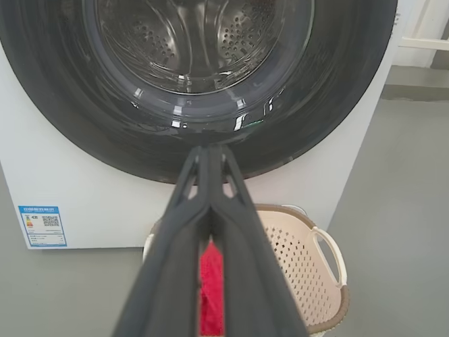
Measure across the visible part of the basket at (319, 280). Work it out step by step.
True size: about 21.1 cm
Opposite edges: (288, 206), (338, 325)
Size in the image = sqrt((338 - 288)^2 + (325 - 206)^2) = 129 px
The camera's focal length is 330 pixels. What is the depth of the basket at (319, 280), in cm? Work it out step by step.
Depth = focal length * true size / size in the image = 330 * 21.1 / 129 = 54.0 cm
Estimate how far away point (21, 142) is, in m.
0.53
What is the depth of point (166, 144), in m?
0.52
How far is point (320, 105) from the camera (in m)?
0.49
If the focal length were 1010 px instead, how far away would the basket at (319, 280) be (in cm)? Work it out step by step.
Depth = focal length * true size / size in the image = 1010 * 21.1 / 129 = 165.2 cm
